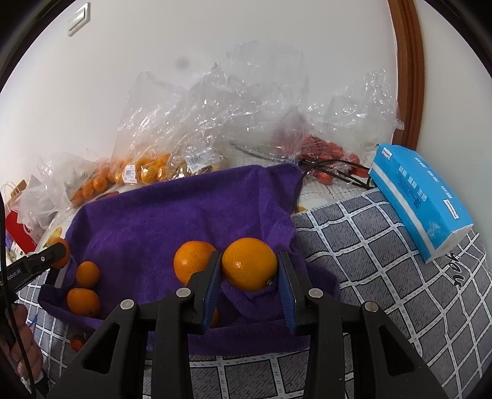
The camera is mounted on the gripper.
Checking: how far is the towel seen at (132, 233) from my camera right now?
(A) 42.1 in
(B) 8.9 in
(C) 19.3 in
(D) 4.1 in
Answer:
B
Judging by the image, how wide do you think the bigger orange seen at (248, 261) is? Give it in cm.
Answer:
3.1 cm.
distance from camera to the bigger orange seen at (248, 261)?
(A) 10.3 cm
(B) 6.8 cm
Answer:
A
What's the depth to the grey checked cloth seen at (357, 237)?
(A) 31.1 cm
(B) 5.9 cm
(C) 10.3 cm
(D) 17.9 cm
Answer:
D
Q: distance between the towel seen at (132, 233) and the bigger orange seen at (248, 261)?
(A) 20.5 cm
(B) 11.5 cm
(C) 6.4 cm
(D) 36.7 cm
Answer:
A
